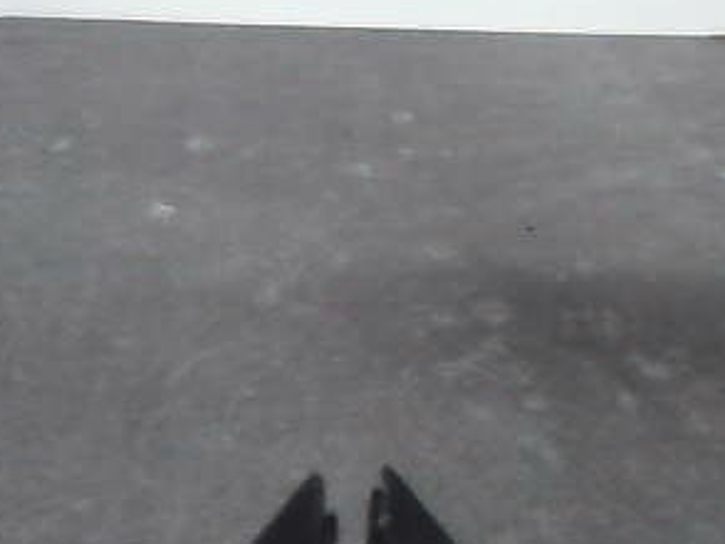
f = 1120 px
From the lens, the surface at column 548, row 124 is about 0.610 m away.
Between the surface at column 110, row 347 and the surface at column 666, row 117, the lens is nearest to the surface at column 110, row 347.
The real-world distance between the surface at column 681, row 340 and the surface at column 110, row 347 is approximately 0.211 m.
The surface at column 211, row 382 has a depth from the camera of 0.378 m.
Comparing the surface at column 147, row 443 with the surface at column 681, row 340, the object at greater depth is the surface at column 681, row 340.
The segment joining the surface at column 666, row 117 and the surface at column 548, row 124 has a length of 0.076 m.
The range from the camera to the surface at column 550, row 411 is 0.378 m.
